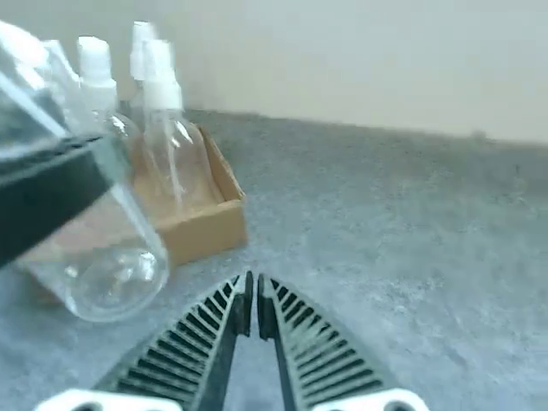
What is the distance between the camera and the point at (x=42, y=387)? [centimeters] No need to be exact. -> 23 cm
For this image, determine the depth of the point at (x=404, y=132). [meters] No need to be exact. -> 0.43 m
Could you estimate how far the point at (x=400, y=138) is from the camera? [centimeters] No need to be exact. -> 42 cm
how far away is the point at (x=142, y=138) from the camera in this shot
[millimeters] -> 314 mm
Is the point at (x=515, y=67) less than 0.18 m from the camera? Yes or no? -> No
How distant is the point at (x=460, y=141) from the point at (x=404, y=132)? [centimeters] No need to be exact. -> 6 cm
